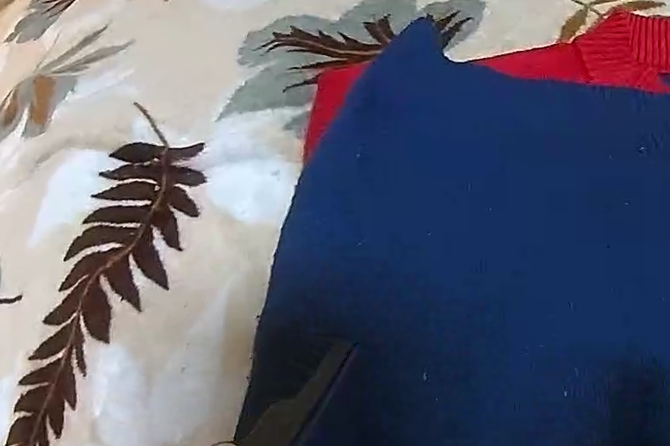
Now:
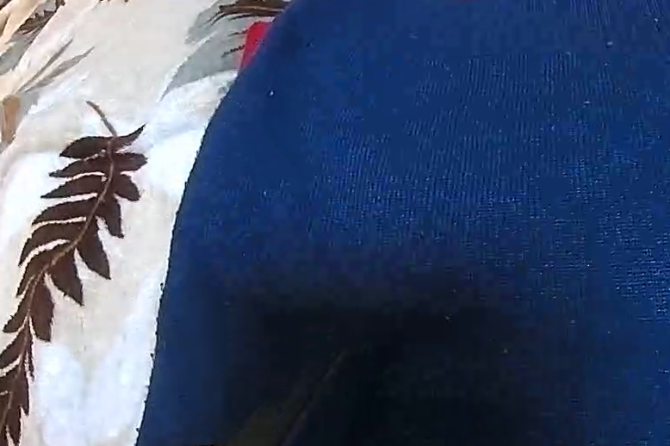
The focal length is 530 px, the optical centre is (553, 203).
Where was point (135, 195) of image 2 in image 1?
[194, 211]
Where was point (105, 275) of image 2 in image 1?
[163, 285]
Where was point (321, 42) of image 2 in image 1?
[399, 108]
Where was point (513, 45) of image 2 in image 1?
[565, 139]
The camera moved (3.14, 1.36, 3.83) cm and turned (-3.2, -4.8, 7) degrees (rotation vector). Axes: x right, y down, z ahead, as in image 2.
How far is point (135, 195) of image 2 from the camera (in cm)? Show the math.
Match in image 1: (194, 211)
Lens distortion: too large to triangulate
Estimated depth ≈ 16.4 cm
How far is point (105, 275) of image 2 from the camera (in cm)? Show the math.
Match in image 1: (163, 285)
Lens distortion: too large to triangulate
Estimated depth ≈ 14.3 cm
